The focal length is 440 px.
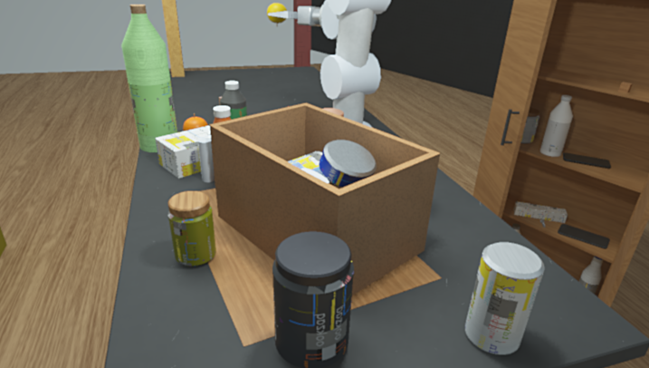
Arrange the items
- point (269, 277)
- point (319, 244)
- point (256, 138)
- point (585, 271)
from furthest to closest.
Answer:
point (585, 271), point (256, 138), point (269, 277), point (319, 244)

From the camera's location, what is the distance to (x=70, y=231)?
1983 mm

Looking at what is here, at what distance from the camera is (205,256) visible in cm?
64.8

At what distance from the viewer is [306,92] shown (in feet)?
4.95

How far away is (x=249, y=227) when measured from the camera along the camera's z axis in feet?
2.30

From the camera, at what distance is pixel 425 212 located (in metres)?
0.66

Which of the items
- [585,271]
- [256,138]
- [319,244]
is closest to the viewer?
[319,244]

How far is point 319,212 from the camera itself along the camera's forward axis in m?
0.54

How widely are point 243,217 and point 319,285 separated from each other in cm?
29.8

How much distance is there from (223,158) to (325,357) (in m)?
0.36

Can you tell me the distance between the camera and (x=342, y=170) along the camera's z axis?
2.085 feet

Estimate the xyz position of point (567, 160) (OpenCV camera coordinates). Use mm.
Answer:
(830, -79, 1487)

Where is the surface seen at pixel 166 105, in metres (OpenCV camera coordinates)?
(-0.356, -0.175, 0.993)

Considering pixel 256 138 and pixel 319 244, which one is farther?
pixel 256 138

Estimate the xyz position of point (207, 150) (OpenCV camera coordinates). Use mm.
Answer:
(-229, -65, 865)

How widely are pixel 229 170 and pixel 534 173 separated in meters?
1.43

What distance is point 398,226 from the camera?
622 millimetres

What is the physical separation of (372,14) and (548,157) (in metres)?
0.92

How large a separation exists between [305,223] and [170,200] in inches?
7.93

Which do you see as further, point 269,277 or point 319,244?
point 269,277

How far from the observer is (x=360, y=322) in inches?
22.11

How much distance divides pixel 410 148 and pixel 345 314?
11.13 inches
